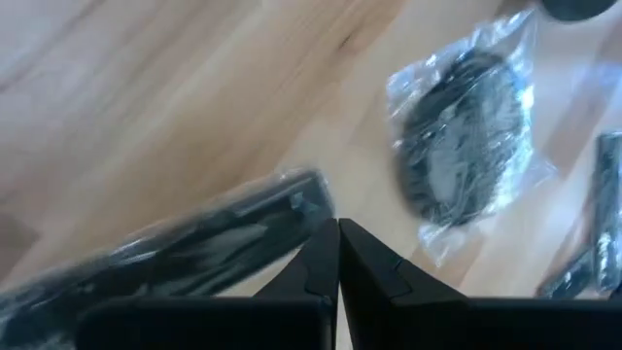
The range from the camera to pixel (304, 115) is 13 cm.
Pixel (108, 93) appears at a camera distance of 10 cm.
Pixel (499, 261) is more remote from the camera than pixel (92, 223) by 10 cm.
